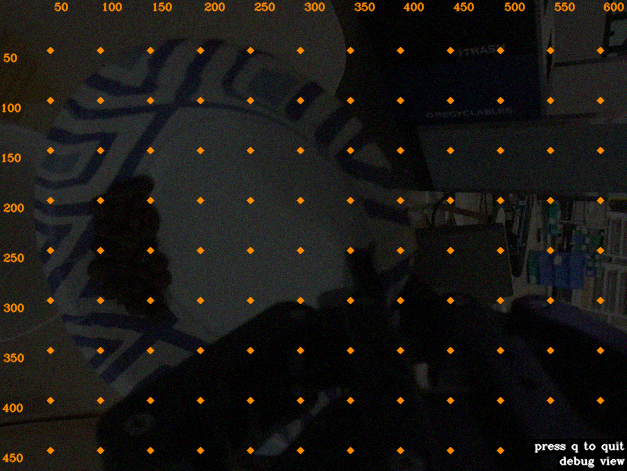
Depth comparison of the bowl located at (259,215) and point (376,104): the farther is point (376,104).
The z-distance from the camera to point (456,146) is 2.95m.
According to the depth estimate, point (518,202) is 5.05m from the camera.
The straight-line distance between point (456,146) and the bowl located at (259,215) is 2.94m.
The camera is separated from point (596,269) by 5.41m.
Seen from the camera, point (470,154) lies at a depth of 2.98m.
